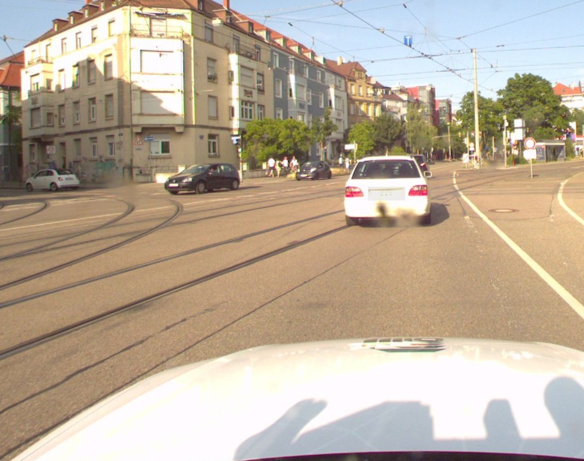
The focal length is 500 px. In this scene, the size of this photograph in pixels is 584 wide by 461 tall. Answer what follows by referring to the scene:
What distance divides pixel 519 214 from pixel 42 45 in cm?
5561

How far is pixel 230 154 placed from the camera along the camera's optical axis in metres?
48.6

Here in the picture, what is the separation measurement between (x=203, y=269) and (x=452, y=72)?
57.5 feet

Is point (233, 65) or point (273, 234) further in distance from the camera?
point (233, 65)

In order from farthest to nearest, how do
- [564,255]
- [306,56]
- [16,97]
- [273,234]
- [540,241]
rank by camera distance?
[306,56] > [16,97] > [273,234] > [540,241] > [564,255]

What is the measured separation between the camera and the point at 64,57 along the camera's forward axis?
164 feet

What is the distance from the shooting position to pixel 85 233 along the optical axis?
39.9 ft

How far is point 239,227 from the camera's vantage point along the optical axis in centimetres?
1148

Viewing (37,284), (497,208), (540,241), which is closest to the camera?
(37,284)

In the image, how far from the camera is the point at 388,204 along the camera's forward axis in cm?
914

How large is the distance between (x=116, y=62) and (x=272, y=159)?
14640 millimetres

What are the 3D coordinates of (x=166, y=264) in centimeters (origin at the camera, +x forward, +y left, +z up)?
(780, 169, -43)

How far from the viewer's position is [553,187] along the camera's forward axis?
59.8 ft

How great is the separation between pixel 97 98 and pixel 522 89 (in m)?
54.9

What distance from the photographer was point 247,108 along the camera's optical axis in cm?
4950

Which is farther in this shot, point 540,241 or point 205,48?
point 205,48

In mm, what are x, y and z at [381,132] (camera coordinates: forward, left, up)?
(63393, -11756, 12594)

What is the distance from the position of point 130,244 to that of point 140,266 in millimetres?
2358

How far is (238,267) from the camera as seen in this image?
7183mm

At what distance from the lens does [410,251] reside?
7.60 meters

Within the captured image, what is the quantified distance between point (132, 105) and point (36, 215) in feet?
87.1

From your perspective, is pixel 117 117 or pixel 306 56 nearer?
pixel 117 117

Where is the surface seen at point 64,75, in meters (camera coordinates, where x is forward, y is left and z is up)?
(50.22, 20.68, 14.59)
